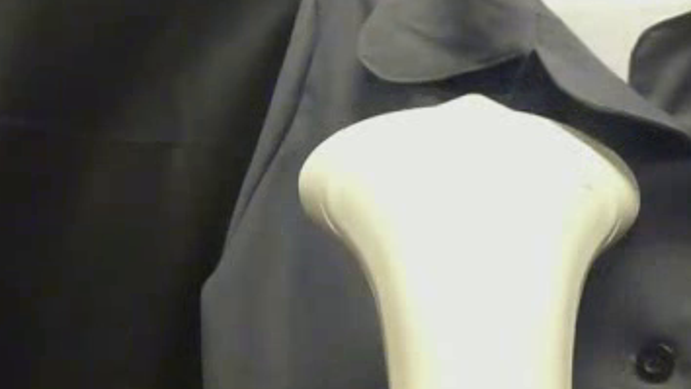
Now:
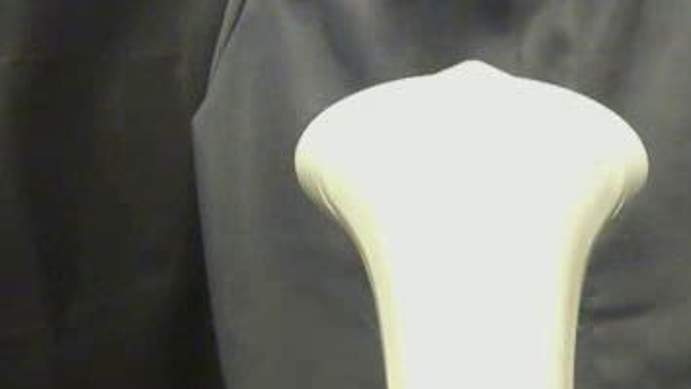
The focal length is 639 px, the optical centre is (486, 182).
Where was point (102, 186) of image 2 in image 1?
[70, 285]
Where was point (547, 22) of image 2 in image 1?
out of view
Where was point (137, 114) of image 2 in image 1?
[120, 204]
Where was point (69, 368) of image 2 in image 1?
out of view
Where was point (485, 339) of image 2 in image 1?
moved
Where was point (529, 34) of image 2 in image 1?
out of view
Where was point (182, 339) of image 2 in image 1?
out of view
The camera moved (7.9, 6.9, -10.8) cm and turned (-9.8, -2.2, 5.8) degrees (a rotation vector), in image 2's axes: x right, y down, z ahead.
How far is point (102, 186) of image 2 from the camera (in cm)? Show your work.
Match in image 1: (70, 285)
Lens distortion: too large to triangulate
Depth by eye ≈ 78.1 cm
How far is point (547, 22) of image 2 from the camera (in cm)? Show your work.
Match in image 1: out of view, so can't triangulate
Depth by eye ≈ 32.9 cm
